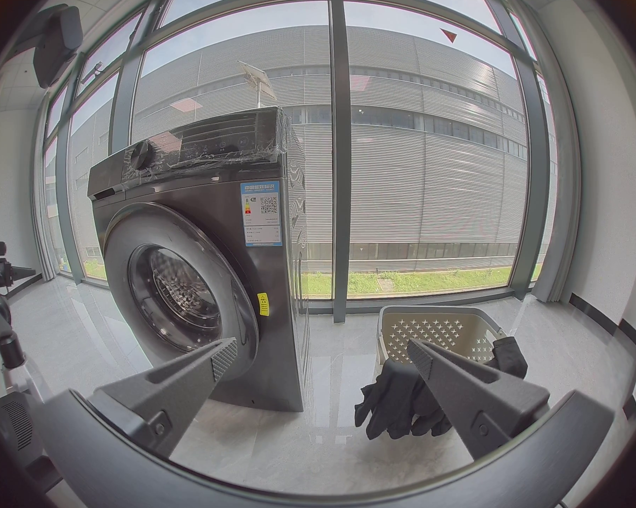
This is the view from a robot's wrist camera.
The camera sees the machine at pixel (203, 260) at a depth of 0.283m.
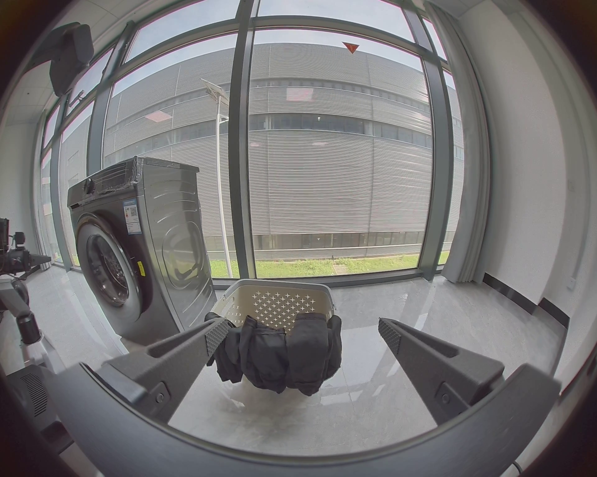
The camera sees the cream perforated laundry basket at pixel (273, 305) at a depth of 0.640m.
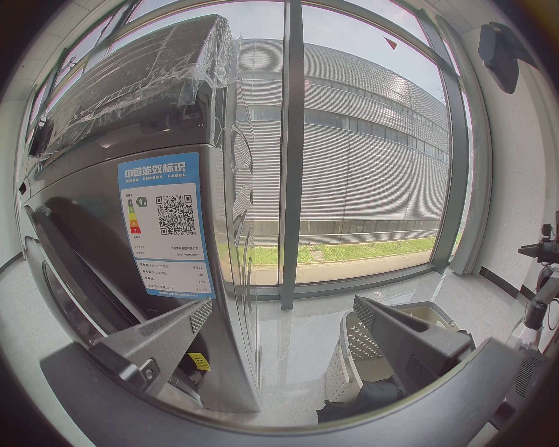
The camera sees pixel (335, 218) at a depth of 0.830m.
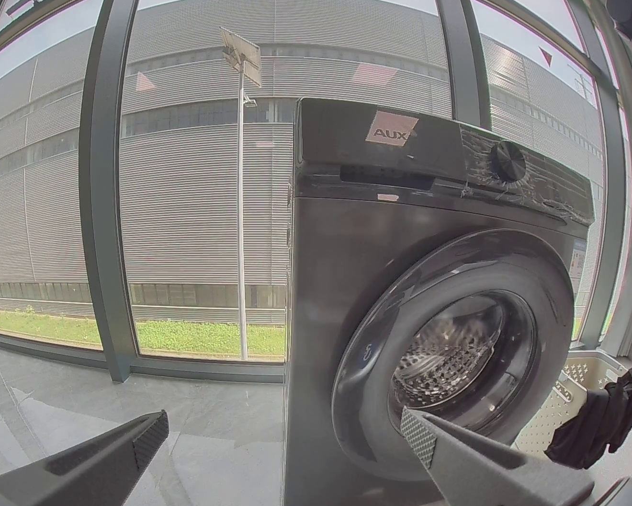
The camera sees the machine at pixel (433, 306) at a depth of 0.307m.
